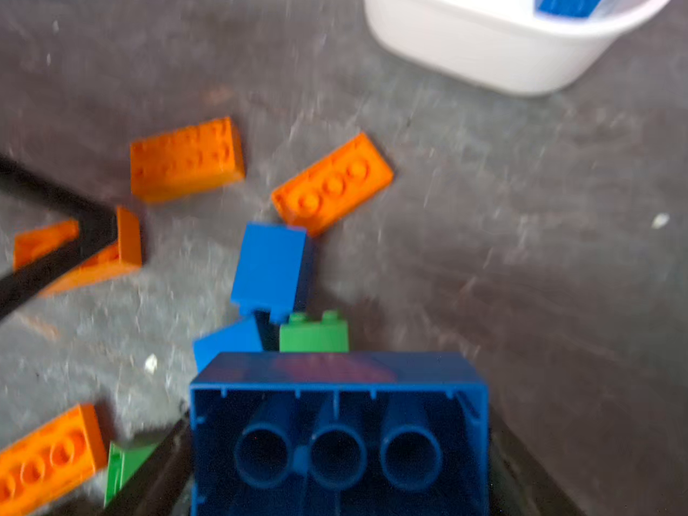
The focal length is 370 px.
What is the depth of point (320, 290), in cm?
20.5
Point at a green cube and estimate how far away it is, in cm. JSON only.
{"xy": [302, 336], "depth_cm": 16.8}
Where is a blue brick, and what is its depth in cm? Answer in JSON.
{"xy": [274, 269], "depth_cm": 17.9}
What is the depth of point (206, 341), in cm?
17.2
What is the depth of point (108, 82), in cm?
26.5
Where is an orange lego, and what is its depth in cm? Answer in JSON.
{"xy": [36, 471], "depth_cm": 18.7}
